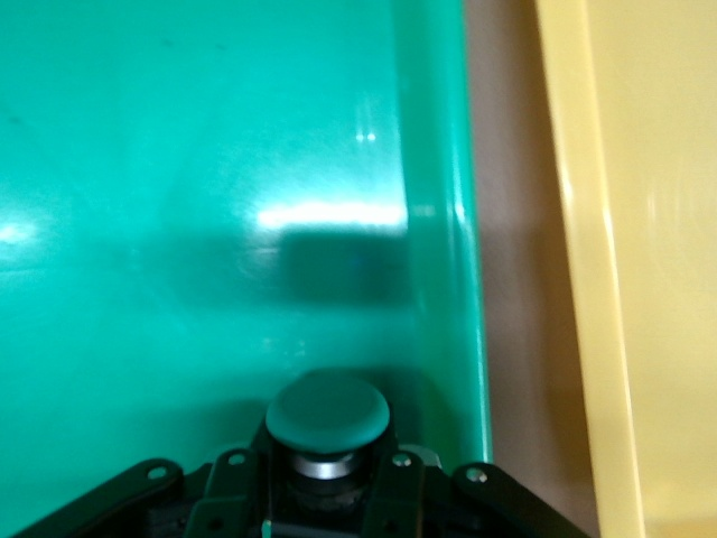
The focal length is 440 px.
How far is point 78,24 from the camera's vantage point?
161 mm

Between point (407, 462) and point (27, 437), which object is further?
point (27, 437)

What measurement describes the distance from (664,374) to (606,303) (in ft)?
0.19

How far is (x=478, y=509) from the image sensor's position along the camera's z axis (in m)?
0.10

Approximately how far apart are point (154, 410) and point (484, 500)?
5.19 inches

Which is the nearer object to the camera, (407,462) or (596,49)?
(407,462)

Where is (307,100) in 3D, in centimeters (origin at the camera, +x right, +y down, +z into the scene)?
(-2.0, -6.3, 16.1)

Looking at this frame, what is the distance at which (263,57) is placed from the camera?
160 millimetres

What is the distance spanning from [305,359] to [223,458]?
0.183 feet

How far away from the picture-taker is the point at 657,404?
0.550 ft

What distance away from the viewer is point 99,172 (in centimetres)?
16.5

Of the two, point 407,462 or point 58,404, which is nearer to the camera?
point 407,462

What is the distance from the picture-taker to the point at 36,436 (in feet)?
0.56

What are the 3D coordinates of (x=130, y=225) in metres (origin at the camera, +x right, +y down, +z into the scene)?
(-0.089, -0.017, 0.166)

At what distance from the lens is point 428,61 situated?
14.9 cm

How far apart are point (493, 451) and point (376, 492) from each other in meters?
0.08

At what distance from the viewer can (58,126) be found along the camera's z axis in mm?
164
